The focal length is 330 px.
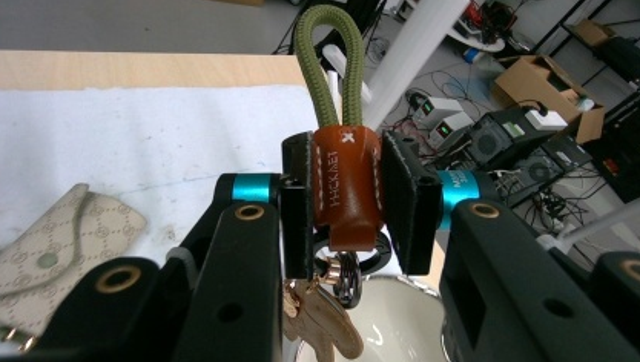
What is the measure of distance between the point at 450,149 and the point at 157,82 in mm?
1320

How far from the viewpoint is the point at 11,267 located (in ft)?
0.708

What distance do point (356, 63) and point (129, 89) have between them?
1.099 ft

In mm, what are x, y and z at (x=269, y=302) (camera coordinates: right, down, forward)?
(-8, 19, 51)

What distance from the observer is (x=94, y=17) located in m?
1.400

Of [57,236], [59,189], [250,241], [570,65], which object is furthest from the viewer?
[570,65]

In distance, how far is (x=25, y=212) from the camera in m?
0.264

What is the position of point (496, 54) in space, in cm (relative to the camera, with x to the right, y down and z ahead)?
(144.2, -103.5, 270.0)

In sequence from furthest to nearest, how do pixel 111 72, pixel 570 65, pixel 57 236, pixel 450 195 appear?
pixel 570 65 > pixel 111 72 > pixel 57 236 > pixel 450 195

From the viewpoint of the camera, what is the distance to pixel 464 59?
2.586 meters

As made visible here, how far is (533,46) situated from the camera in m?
2.653

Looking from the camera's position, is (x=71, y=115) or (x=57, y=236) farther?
(x=71, y=115)

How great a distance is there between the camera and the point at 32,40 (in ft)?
4.018

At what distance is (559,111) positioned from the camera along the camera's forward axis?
198.1cm

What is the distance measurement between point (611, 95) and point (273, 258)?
3233 mm

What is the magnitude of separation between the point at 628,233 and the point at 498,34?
66.63 inches

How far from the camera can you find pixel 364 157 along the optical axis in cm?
10.9

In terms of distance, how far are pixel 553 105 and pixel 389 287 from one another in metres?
2.295

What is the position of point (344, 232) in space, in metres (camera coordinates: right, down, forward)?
(0.007, 0.016, 0.101)

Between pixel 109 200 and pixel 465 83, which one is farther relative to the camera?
pixel 465 83

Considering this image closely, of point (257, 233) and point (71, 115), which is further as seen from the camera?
point (71, 115)

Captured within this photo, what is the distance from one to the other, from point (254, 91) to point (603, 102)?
300.3 cm

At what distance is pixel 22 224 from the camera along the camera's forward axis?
25.8cm
